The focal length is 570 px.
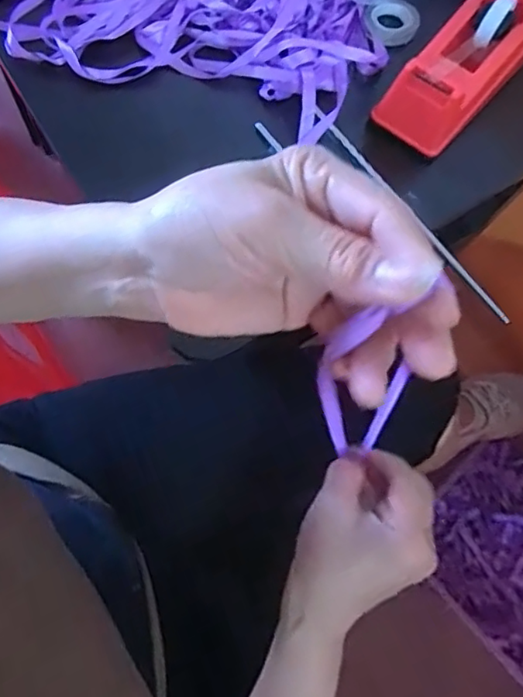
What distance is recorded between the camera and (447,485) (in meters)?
1.046

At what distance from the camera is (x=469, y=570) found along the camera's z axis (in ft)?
3.395

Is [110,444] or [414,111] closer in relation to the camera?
[414,111]

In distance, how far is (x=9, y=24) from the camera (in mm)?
447

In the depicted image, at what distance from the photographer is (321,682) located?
400mm

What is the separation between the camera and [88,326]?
1.018 m

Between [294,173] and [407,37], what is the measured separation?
0.362 meters

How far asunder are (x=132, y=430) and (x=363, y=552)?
226 millimetres

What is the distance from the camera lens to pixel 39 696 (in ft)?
0.885

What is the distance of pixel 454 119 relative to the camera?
16.82 inches

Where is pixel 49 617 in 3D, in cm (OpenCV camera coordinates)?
(-10.5, 12.5, 29.7)

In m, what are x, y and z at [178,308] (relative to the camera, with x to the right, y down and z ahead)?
(-0.034, -0.018, 0.230)

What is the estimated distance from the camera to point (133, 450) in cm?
53.6

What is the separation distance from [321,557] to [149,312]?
23.8 centimetres

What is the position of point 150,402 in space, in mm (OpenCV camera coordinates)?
(-106, 45, 543)

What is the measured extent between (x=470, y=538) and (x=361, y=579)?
0.689 m

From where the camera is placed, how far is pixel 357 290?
7.64 inches

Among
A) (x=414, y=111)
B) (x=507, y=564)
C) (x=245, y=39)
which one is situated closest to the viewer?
(x=414, y=111)

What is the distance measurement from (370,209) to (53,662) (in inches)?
9.61

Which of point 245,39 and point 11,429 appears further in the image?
point 11,429

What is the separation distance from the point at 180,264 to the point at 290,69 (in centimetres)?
30.2

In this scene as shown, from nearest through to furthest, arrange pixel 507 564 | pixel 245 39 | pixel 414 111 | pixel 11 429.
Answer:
pixel 414 111 < pixel 245 39 < pixel 11 429 < pixel 507 564
